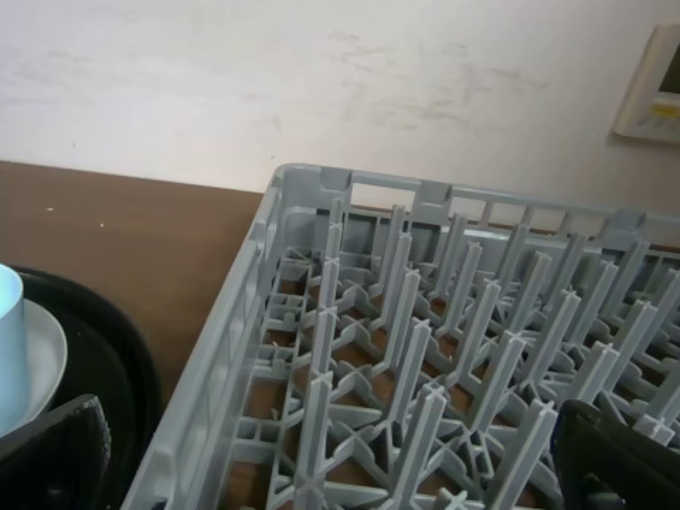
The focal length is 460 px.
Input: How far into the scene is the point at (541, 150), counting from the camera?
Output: Estimated at 0.588 meters.
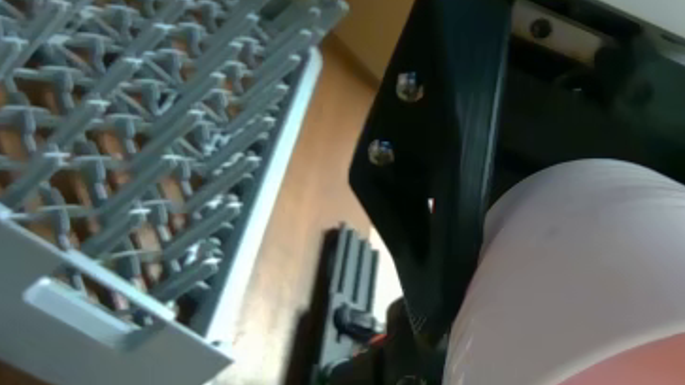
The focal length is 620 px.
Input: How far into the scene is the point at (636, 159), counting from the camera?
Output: Estimated at 0.161 meters.
